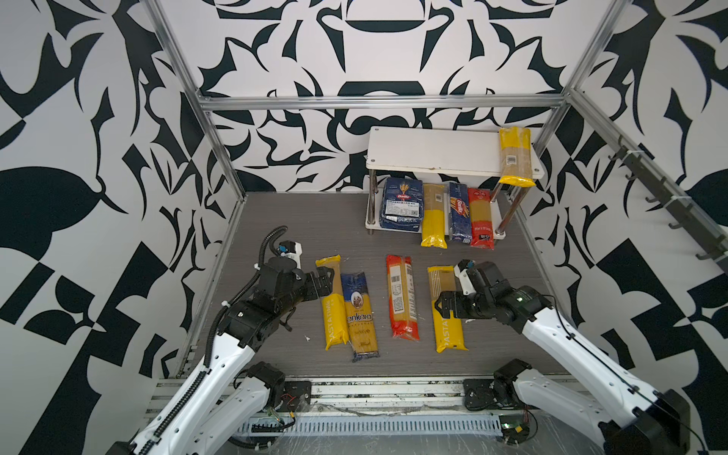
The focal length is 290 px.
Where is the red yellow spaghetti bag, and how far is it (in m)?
(482, 236), 0.962 m
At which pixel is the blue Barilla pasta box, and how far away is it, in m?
(401, 209), 1.003 m
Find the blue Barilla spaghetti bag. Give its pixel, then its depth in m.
(460, 226), 0.989 m
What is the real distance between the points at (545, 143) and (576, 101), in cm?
19.0
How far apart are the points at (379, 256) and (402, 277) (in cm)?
12.8
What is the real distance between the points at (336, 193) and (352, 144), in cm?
26.4
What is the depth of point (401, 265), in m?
0.972
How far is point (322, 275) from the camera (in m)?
0.673
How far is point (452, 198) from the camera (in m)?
1.090
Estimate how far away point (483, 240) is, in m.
0.957
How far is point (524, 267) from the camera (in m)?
1.007
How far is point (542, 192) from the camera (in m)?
1.089
